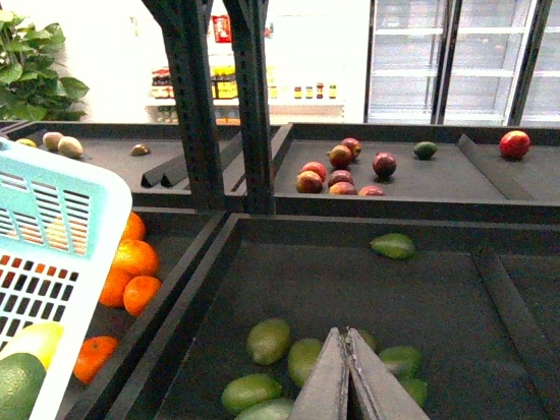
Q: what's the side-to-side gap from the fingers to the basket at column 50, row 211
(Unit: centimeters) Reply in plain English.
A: Roughly 27.8 cm left.
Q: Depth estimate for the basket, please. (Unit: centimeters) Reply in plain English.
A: Roughly 43.3 cm from the viewpoint.
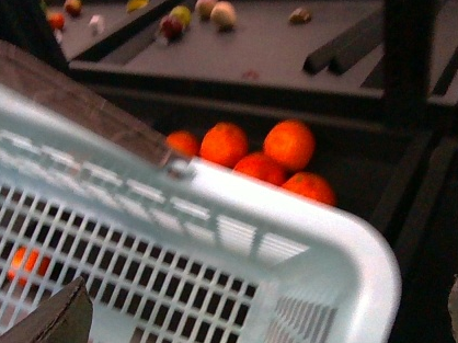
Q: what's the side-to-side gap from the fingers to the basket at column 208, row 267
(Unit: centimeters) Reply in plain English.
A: Roughly 2.5 cm left.
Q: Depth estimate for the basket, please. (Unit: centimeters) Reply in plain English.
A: Roughly 42.3 cm from the viewpoint.
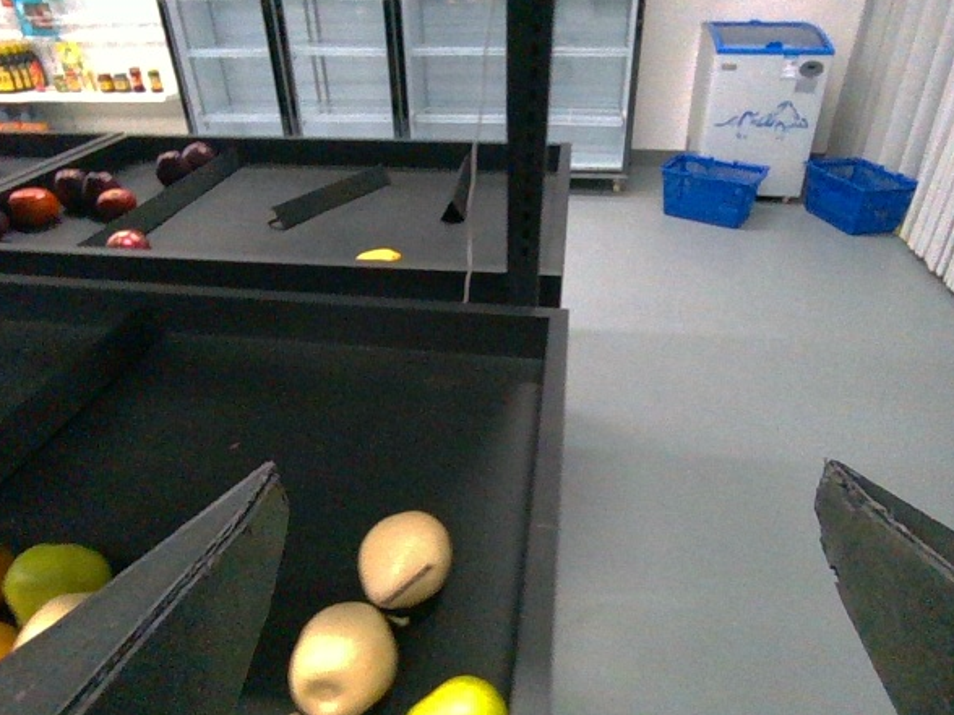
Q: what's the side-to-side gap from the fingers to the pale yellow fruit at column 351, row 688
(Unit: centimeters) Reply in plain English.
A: Roughly 10.1 cm left.
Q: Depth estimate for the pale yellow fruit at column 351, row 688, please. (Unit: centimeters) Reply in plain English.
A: Roughly 44.7 cm from the viewpoint.
